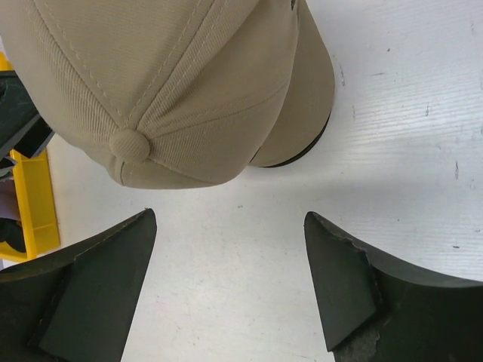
Q1. Sorting the brim at pixel [297, 130] and the tan cap at pixel [178, 93] by pixel x in descending order, which comes first, the brim at pixel [297, 130] or the tan cap at pixel [178, 93]?
(A) the brim
(B) the tan cap
A1. (A) the brim

Q2. To focus on the tan cap at pixel [178, 93] instead of the brim at pixel [297, 130], should a photographer set the lens nearer or farther?
(A) nearer
(B) farther
A2. (A) nearer

Q3. Does the brim at pixel [297, 130] fail to be nearer the camera than the tan cap at pixel [178, 93]?
(A) yes
(B) no
A3. (A) yes

Q4. If I exchange the positions of the brim at pixel [297, 130] and the tan cap at pixel [178, 93], which way does the brim at pixel [297, 130] travel in this photo, left or right?
(A) right
(B) left
A4. (B) left

